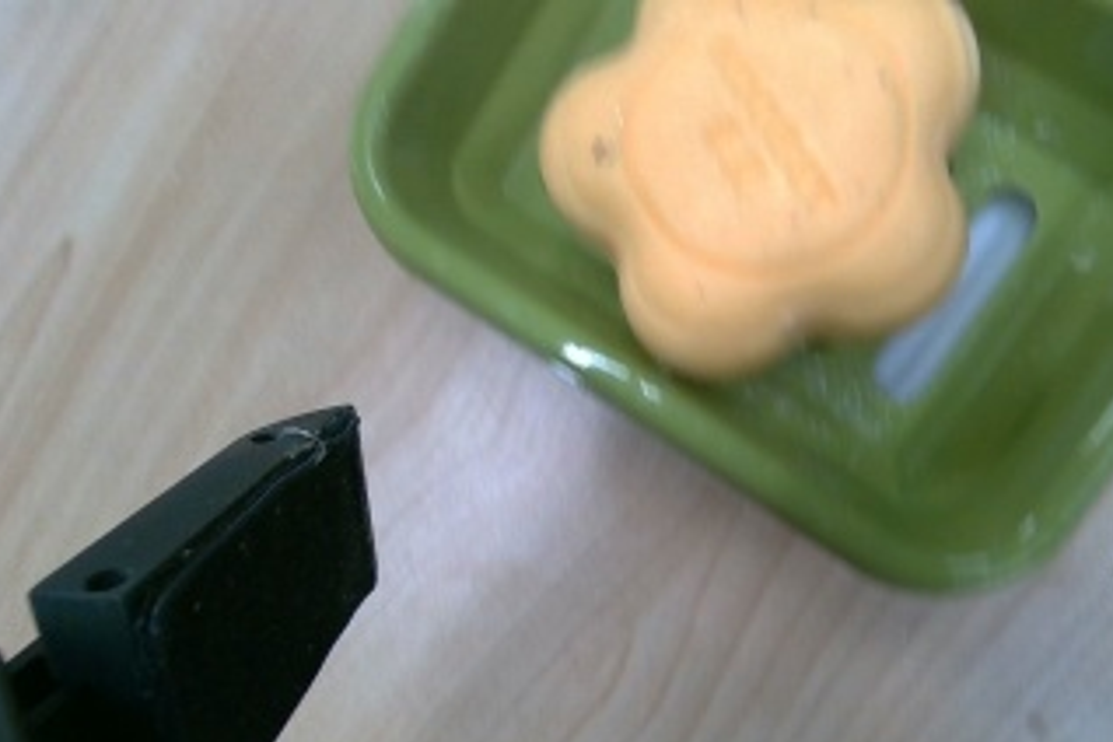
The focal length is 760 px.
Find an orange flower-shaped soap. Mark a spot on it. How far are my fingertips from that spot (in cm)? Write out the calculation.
Where the fingertips would meet: pixel (733, 434), depth ≈ 11.2 cm
Orange flower-shaped soap: pixel (764, 166), depth ≈ 10.0 cm
Forward = object depth - fingertip depth = 10.0 - 11.2 = -1.2 cm
Right of the fingertips ≈ 0.3 cm
Down from the fingertips ≈ -3.5 cm
Straight-line distance = sqrt(forward^2 + right^2 + down^2) = sqrt((-1.2)^2 + 0.3^2 + (-3.5)^2) = 3.7 cm
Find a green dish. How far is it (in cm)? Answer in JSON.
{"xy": [904, 526], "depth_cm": 11.6}
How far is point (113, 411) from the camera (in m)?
0.166
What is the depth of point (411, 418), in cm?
15.8
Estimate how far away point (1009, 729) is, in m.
0.146
